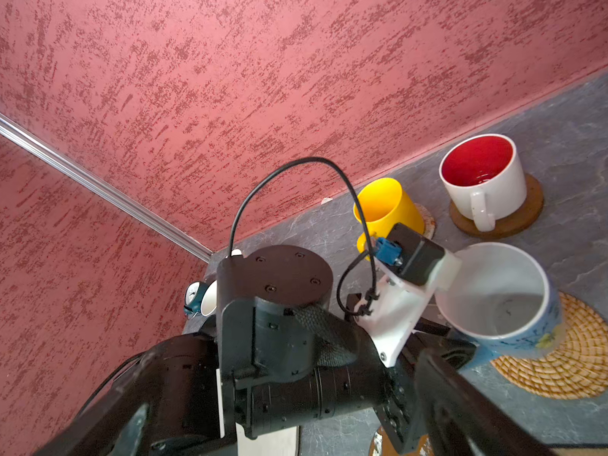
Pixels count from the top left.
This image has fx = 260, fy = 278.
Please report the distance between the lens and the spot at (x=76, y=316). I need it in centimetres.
65.5
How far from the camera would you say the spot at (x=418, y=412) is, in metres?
0.177
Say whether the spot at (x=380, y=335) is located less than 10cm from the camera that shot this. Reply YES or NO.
NO.
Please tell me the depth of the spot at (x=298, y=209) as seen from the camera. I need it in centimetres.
75.6
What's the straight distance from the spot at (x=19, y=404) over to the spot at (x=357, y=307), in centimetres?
81.5
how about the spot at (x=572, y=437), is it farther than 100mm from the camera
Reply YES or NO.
YES.
